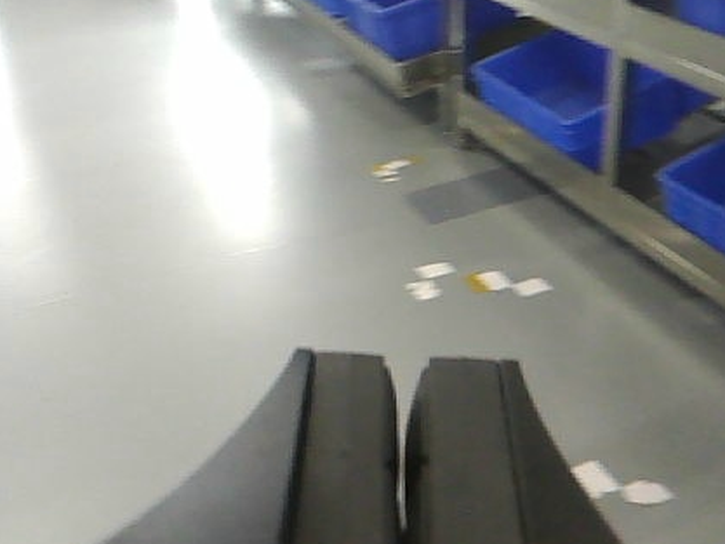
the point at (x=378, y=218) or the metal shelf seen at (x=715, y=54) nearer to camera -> metal shelf seen at (x=715, y=54)
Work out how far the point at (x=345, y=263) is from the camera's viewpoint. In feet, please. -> 6.3
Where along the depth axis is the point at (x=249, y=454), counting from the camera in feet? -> 0.3
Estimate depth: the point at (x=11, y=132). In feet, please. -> 8.3
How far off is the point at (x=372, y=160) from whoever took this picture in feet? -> 7.6
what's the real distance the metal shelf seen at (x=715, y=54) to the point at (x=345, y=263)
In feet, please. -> 2.8
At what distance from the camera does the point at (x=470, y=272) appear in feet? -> 6.1
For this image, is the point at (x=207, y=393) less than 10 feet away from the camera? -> yep
